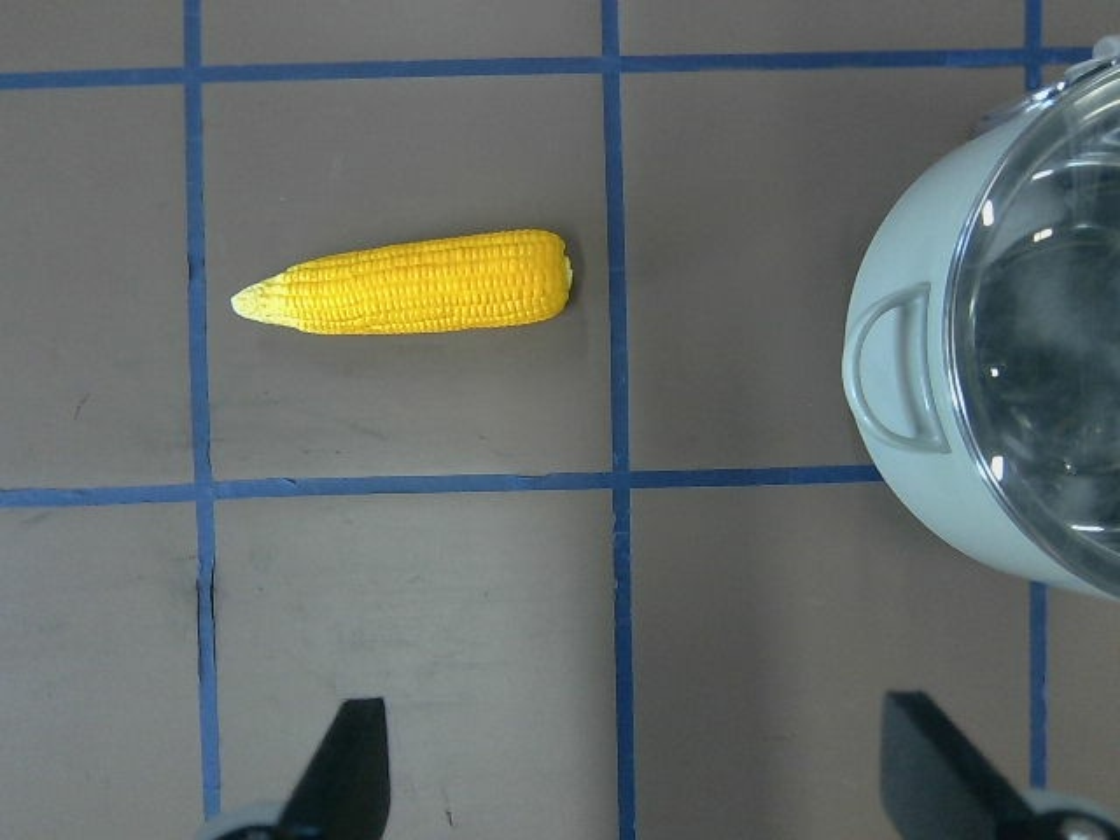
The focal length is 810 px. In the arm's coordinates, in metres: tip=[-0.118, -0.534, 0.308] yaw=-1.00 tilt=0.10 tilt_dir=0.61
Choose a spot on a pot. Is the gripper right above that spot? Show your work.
Pot: at (938, 293)
Spot straight below the gripper: (589, 521)
Offset right in the image ≈ 0.143 m
Offset up in the image ≈ 0.110 m
Image right, in the arm's axes = (cos(yaw), sin(yaw)) = (cos(-1.00), sin(-1.00)) = (0.540, -0.841)
Image up, in the arm's axes = (-sin(yaw), cos(yaw)) = (0.841, 0.540)
Move = offset right × image right + offset up × image up = 0.143 × (0.540, -0.841) + 0.110 × (0.841, 0.540) = (0.170, -0.061) m
New position = tip + move = (-0.118, -0.534) + (0.170, -0.061) = (0.052, -0.595) m
Distance to move = √(0.170² + (-0.061)²) = 0.181 m
Lined up (within 0.02 m)? 0.181 ≥ 0.02, so no
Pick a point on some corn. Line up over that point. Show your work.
Corn: at (508, 279)
Spot straight below the gripper: (589, 521)
Offset right in the image ≈ -0.042 m
Offset up in the image ≈ 0.132 m
Image right, in the arm's axes = (cos(yaw), sin(yaw)) = (cos(-1.00), sin(-1.00)) = (0.540, -0.841)
Image up, in the arm's axes = (-sin(yaw), cos(yaw)) = (0.841, 0.540)
Move = offset right × image right + offset up × image up = -0.042 × (0.540, -0.841) + 0.132 × (0.841, 0.540) = (0.088, 0.107) m
New position = tip + move = (-0.118, -0.534) + (0.088, 0.107) = (-0.030, -0.427) m
Distance to move = √(0.088² + 0.107²) = 0.139 m
Lined up to begin with (within 0.02 m)? 0.139 ≥ 0.02, so no
